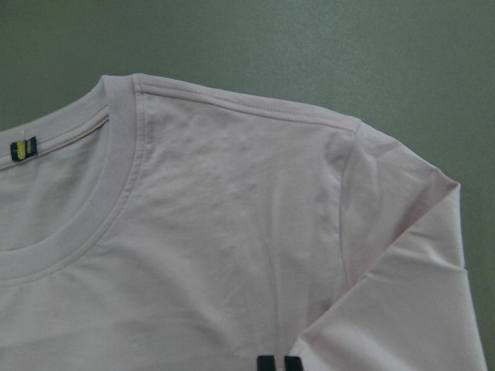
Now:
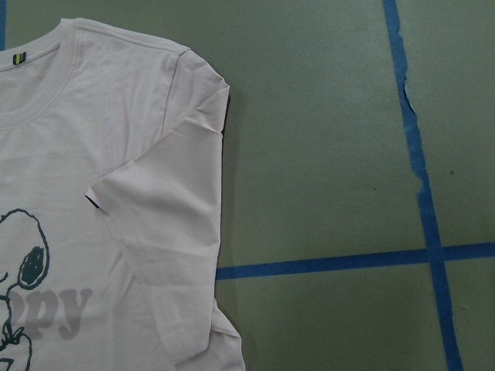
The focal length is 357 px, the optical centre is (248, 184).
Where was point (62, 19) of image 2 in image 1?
[104, 77]
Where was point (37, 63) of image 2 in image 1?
[62, 157]
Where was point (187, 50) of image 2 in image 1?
[359, 123]
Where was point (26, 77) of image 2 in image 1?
[43, 182]
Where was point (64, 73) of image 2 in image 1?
[122, 171]
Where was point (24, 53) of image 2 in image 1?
[32, 139]
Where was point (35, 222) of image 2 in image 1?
out of view
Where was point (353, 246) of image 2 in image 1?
out of view
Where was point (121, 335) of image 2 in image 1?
out of view
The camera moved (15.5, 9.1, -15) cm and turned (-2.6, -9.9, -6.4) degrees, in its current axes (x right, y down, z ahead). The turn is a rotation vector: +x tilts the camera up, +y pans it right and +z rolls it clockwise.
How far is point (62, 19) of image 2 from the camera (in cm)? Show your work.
Match in image 1: (104, 77)
Lens distortion: small
Without the rotation = (104, 77) rotated by (2.6, 9.9, 6.4) degrees = (183, 53)
Disparity in x = 183 - 62 = 121 px
Pixels from centre = 183 - 248 = -65 px
Depth = (focal length * move right - pixels from centre * move ahead) / disparity = (357 * 15.5 - (-65) * (-15)) / 121 = (5533.5 - 975) / 121 = 4558.5 / 121 = 37.7 cm
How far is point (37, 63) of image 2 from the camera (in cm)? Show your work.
Match in image 1: (62, 157)
Lens distortion: small
Without the rotation = (62, 157) rotated by (2.6, 9.9, 6.4) degrees = (138, 127)
Disparity in x = 138 - 37 = 101 px
Pixels from centre = 138 - 248 = -110 px
Depth = (focal length * move right - pixels from centre * move ahead) / disparity = (357 * 15.5 - (-110) * (-15)) / 101 = (5533.5 - 1650) / 101 = 3883.5 / 101 = 38.5 cm
